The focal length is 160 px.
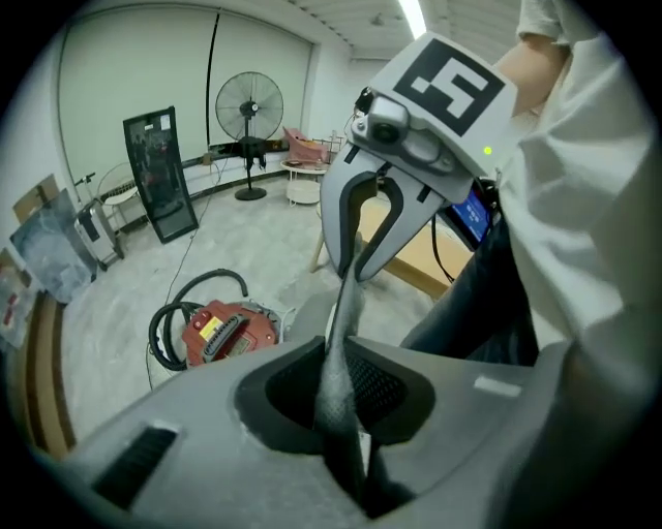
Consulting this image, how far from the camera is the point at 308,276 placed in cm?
106.0

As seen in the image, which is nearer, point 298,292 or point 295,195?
point 298,292

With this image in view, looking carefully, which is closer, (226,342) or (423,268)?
(226,342)

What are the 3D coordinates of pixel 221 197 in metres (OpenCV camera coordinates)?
(-1.406, -0.803, 1.721)

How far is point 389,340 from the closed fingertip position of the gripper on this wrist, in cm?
88.8

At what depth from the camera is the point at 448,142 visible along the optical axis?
7.7 centimetres

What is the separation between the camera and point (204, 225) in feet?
4.157

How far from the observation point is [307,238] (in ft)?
4.496

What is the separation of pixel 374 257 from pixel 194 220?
1.699 meters

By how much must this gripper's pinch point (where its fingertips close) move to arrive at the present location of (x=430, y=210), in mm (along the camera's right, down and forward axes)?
(71, -92, -3)

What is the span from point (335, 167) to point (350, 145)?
0.075 feet

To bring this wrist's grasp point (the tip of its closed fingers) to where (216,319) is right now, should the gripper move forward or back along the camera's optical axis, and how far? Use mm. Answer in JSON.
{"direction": "forward", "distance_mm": 230}

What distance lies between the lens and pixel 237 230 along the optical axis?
129.3 centimetres

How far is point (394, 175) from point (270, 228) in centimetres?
143.1

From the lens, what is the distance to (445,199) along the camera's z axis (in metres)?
0.104

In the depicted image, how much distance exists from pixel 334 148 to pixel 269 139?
1489 millimetres

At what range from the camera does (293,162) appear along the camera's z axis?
1591 mm

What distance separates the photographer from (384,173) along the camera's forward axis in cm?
11.5

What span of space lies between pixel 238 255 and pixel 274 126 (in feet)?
5.215

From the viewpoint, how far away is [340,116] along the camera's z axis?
2.812 metres

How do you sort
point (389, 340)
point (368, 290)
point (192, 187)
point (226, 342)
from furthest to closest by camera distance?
1. point (192, 187)
2. point (368, 290)
3. point (389, 340)
4. point (226, 342)

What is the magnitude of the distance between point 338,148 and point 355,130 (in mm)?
3825

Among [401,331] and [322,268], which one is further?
[322,268]

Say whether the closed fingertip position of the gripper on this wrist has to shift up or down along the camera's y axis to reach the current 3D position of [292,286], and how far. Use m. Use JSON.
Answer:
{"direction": "down", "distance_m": 0.123}

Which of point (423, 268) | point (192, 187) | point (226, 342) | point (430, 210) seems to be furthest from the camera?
point (192, 187)

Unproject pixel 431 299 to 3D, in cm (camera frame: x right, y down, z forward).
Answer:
(79.9, 31.4, 107.7)

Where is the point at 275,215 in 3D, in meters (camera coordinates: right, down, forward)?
(-0.572, -0.465, 1.568)
